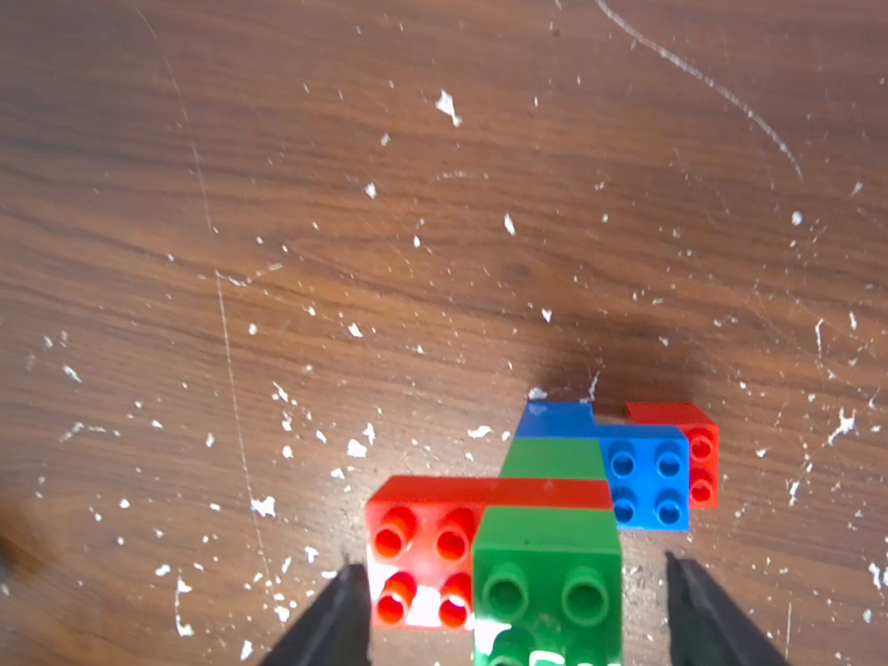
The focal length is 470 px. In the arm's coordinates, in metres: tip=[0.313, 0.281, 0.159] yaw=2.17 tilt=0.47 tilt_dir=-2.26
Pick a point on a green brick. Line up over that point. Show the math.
Green brick: at (545, 553)
Going straight down, the gripper lands at: (507, 594)
Error right in the picture ≈ 0.008 m
Error up in the picture ≈ 0.008 m
Picture right, in the arm's axes = (cos(yaw), sin(yaw)) = (cos(2.17), sin(2.17)) = (-0.564, 0.826)
Picture up, in the arm's axes = (-sin(yaw), cos(yaw)) = (-0.826, -0.564)
Move = error right × picture right + error up × picture up = 0.008 × (-0.564, 0.826) + 0.008 × (-0.826, -0.564) = (-0.011, 0.002) m
Target = tip + move = (0.313, 0.281) + (-0.011, 0.002) = (0.302, 0.283) m
Distance to move = √((-0.011)² + 0.002²) = 0.011 m
Lined up before the move (within 0.02 m)? 0.011 < 0.02, so yes
